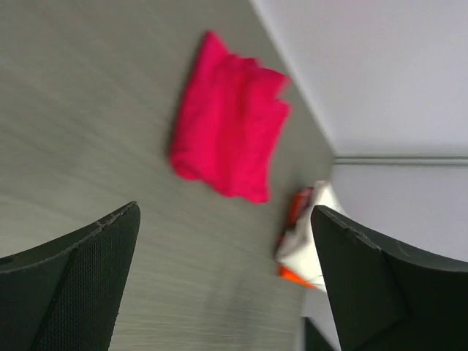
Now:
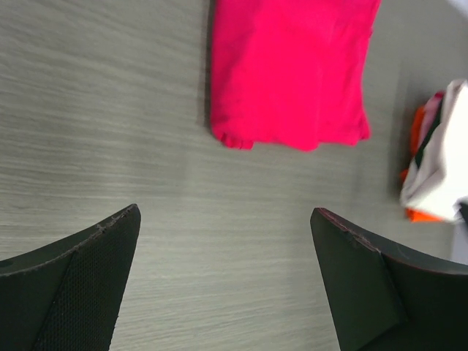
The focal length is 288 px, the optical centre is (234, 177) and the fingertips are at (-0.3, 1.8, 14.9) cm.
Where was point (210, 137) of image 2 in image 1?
[166, 162]
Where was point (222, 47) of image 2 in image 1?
[194, 100]
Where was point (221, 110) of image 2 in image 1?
[185, 143]
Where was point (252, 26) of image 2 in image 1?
[212, 96]
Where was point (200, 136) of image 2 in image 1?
[160, 159]
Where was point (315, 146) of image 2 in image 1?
[235, 195]
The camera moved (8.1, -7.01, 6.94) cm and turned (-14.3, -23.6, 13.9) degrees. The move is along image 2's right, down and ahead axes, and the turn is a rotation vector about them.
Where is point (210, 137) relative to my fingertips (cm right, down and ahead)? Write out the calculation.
In image 1: (166, 162)
Lens distortion: small
Corrected for the turn = (166, 162) rotated by (14.3, 23.6, -13.9) degrees = (275, 91)
Disparity in x = 275 - 210 = 65 px
Pixels from centre = 275 - 234 = 41 px
Depth = (focal length · move right - pixels from centre · move ahead) / disparity = (288 · 8.1 - 41 · 6.94) / 65 = (2332.8 - 284.54) / 65 = 2048.26 / 65 = 31.5 cm
Right of the camera = (x - centre x) · depth / focal length = (210 - 234) · 31.5 / 288 = -2.6 cm
Down from the camera = (y - centre y) · depth / focal length = (137 - 177) · 31.5 / 288 = -4.4 cm
Offset = (right, down, depth) - fingertips = (-2.6, -4.4, 31.5) - (-0.3, 1.8, 14.9) = (-2.3, -6.2, 16.6) cm
Between the fingers? no
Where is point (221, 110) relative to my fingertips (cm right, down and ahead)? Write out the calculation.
In image 1: (185, 143)
Lens distortion: small
Corrected for the turn = (185, 143) rotated by (14.3, 23.6, -13.9) degrees = (289, 64)
Disparity in x = 289 - 221 = 68 px
Pixels from centre = 289 - 234 = 55 px
Depth = (focal length · move right - pixels from centre · move ahead) / disparity = (288 · 8.1 - 55 · 6.94) / 68 = (2332.8 - 381.7) / 68 = 1951.1 / 68 = 28.7 cm
Right of the camera = (x - centre x) · depth / focal length = (221 - 234) · 28.7 / 288 = -1.3 cm
Down from the camera = (y - centre y) · depth / focal length = (110 - 177) · 28.7 / 288 = -6.7 cm
Offset = (right, down, depth) - fingertips = (-1.3, -6.7, 28.7) - (-0.3, 1.8, 14.9) = (-1.0, -8.5, 13.8) cm
Between the fingers? no
